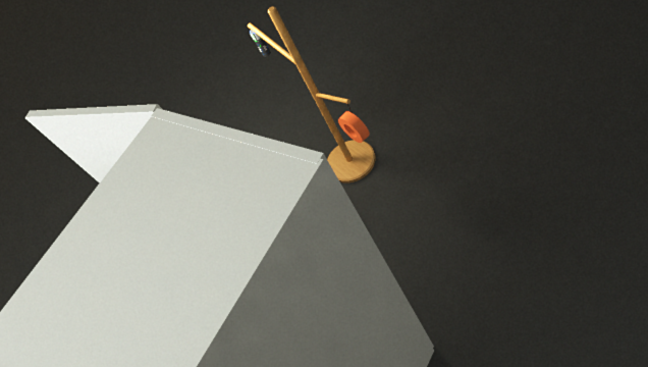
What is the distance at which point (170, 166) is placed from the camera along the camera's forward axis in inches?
24.68

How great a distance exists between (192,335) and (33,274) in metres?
0.235

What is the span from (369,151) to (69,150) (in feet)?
2.135

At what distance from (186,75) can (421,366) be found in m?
1.131

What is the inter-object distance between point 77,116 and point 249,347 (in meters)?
0.422

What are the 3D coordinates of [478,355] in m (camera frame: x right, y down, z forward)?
(0.257, 0.287, 0.970)

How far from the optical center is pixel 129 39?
193.6 cm

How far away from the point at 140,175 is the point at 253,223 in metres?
0.178

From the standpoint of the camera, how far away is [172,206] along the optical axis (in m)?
0.591

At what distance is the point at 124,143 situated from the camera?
2.570 feet

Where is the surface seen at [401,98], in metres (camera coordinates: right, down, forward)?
(0.184, -0.202, 1.348)

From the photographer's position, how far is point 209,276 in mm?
523

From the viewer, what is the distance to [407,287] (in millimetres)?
1078

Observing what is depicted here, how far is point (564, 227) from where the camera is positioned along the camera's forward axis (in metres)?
1.042

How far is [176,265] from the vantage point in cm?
54.4

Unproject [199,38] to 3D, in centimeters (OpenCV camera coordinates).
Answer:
(-40.2, -46.7, 178.8)

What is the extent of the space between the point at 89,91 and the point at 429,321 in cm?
138.5

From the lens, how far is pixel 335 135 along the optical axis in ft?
3.935
